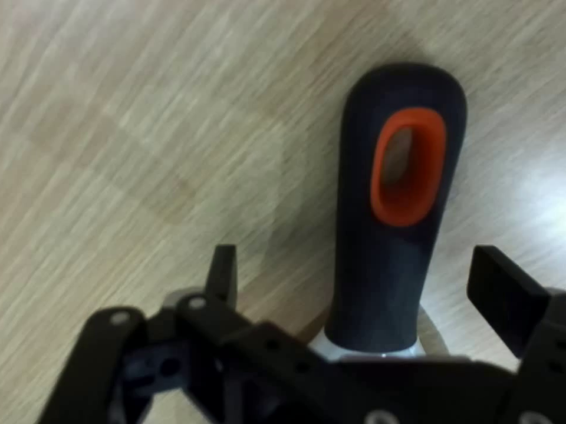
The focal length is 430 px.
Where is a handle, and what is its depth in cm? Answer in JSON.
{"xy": [407, 95], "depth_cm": 12.3}
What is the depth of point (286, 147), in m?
0.152
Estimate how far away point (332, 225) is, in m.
0.170
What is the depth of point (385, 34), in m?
0.131
